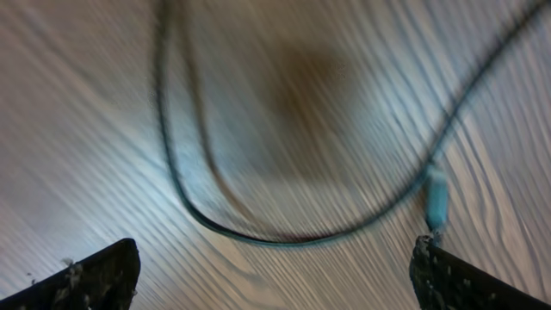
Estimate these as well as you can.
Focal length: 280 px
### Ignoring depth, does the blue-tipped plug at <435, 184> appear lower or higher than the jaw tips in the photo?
higher

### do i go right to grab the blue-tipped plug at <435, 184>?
yes

